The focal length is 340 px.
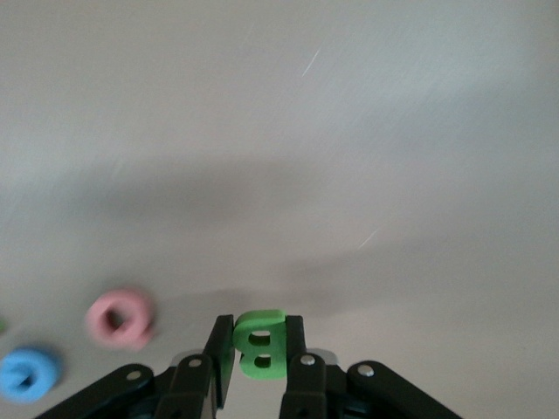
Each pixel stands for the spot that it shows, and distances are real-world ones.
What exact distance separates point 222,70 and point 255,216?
82mm

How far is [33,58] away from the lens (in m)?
0.176

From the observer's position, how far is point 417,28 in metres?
0.182

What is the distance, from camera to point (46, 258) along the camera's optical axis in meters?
0.196

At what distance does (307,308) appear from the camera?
20.8cm

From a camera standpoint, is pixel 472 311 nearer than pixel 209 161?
No

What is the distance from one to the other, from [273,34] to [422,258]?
15.5 centimetres

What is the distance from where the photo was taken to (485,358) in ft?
0.718

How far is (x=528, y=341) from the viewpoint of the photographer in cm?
21.8

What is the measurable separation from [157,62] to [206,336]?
6.34 inches

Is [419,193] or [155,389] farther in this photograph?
[419,193]

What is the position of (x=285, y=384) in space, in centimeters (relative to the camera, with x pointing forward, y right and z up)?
(21.6, 0.2, -11.2)

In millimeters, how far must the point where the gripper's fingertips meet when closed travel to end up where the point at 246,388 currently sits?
76

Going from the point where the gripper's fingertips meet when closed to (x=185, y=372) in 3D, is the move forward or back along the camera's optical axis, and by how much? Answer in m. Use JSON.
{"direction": "back", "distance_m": 0.053}

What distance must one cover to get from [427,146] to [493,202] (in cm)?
5.4

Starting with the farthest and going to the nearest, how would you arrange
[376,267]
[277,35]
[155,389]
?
[376,267] > [277,35] > [155,389]

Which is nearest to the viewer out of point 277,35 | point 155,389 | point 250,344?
point 155,389

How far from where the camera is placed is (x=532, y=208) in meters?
0.202

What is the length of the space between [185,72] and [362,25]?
0.098 metres

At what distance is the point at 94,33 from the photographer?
176 mm

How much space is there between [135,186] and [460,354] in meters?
0.228

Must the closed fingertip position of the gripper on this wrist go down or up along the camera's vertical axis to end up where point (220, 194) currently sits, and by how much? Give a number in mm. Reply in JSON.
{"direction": "up", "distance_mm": 69}

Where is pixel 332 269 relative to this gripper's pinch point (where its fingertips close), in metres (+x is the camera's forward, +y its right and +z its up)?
(0.040, 0.041, 0.025)

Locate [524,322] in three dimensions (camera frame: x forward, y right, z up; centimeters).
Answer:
(21.6, 15.6, -7.2)

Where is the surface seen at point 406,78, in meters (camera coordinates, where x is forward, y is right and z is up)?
(0.186, 0.069, 0.074)

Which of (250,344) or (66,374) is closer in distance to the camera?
(250,344)

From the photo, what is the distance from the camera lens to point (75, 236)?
194mm
